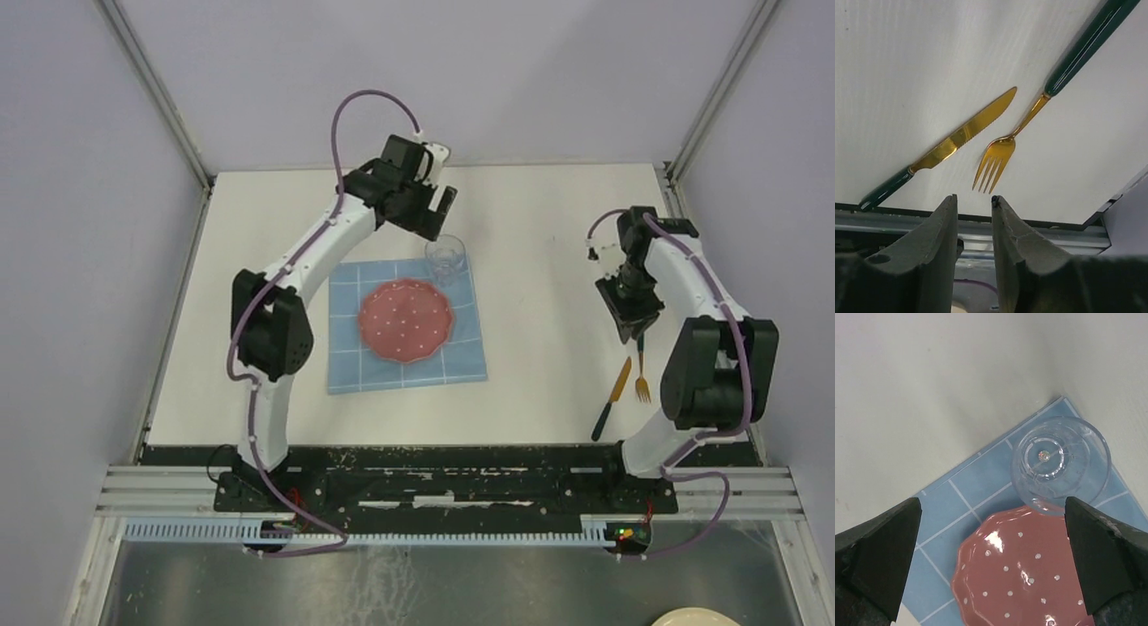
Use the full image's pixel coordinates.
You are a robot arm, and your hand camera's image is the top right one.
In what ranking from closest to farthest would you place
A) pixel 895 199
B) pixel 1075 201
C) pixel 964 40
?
pixel 964 40
pixel 895 199
pixel 1075 201

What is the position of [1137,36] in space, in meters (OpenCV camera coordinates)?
(0.092, -0.075, 0.194)

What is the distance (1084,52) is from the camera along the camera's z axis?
0.615 feet

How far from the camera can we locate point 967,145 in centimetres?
25.2

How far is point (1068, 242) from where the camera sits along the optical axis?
1.376 ft

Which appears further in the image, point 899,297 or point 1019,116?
point 1019,116

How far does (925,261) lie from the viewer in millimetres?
70

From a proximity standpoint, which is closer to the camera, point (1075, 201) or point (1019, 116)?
point (1019, 116)

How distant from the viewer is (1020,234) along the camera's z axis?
0.09 meters

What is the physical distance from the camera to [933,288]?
6.3 cm

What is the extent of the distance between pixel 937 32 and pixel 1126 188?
0.942 feet

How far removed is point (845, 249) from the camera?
349 mm

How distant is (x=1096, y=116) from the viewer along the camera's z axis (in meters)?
0.24

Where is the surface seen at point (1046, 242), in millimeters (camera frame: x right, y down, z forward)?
(16, 25, 89)

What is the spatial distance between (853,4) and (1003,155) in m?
0.15

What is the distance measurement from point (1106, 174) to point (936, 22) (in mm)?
218

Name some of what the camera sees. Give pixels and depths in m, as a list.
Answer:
- fork (1040, 106): 0.222 m

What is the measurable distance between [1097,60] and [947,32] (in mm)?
100
